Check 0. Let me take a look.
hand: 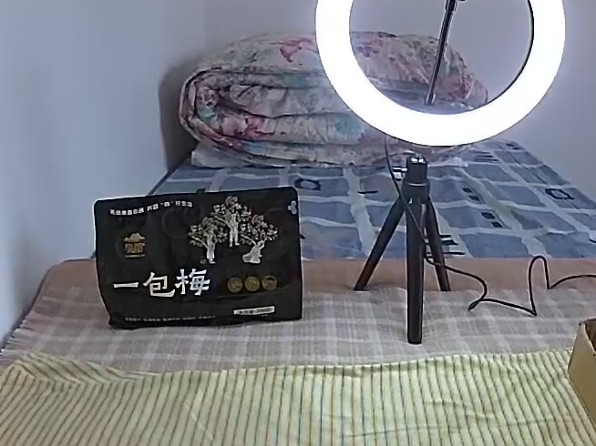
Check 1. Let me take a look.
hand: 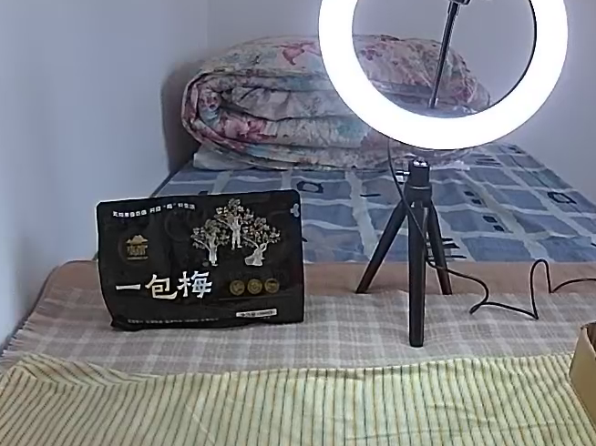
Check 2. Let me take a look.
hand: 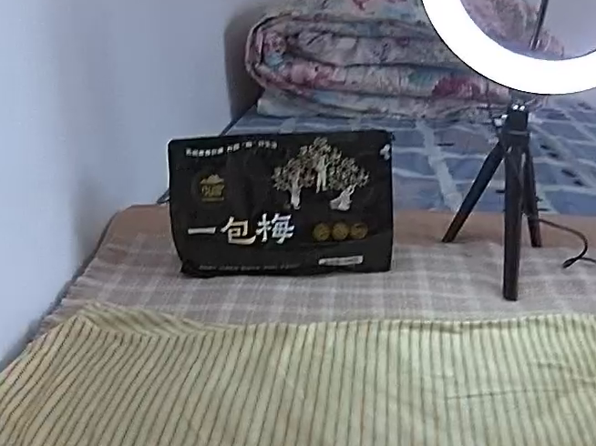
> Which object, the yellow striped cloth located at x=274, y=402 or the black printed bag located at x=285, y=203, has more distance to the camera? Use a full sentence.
Ranking the yellow striped cloth located at x=274, y=402 and the black printed bag located at x=285, y=203 by depth, the farther comes out as the black printed bag.
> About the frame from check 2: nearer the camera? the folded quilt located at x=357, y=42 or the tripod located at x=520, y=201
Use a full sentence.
Between the folded quilt located at x=357, y=42 and the tripod located at x=520, y=201, the lens is nearest to the tripod.
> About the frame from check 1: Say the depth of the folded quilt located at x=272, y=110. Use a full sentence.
The folded quilt located at x=272, y=110 is at a depth of 124.9 cm.
